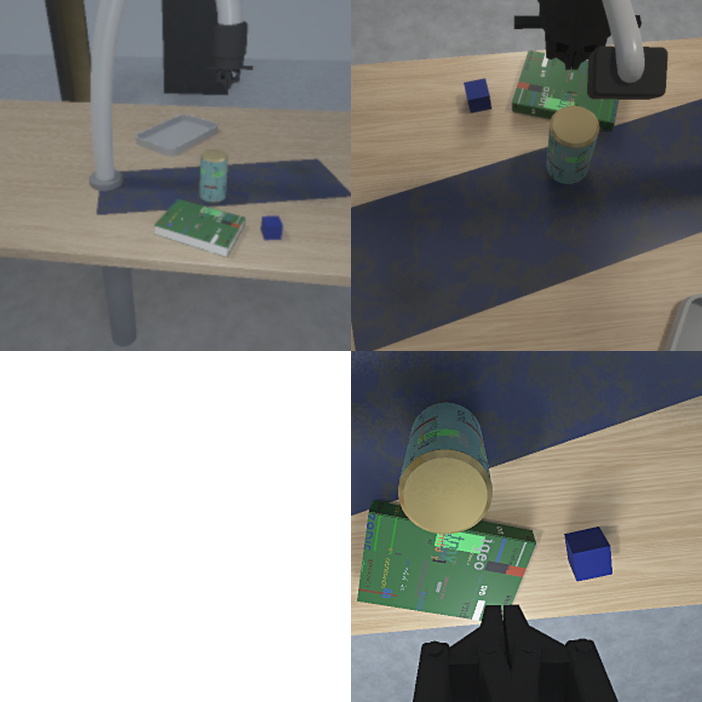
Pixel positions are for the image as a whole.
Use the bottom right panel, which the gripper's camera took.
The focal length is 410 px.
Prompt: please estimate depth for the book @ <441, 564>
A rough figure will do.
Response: ~0.43 meters

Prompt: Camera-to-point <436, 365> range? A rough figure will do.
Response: ~0.35 meters

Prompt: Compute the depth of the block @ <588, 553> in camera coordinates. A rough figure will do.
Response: ~0.43 meters

